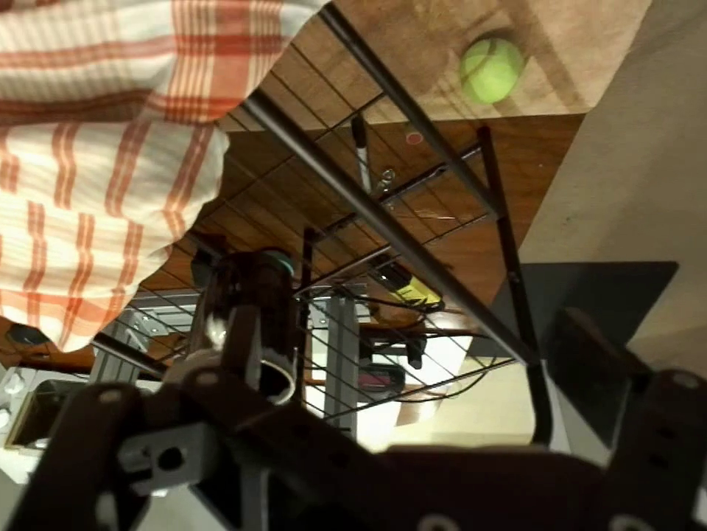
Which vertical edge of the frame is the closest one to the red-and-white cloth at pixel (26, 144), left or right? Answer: left
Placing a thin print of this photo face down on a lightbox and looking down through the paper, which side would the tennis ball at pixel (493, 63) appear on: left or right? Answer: left
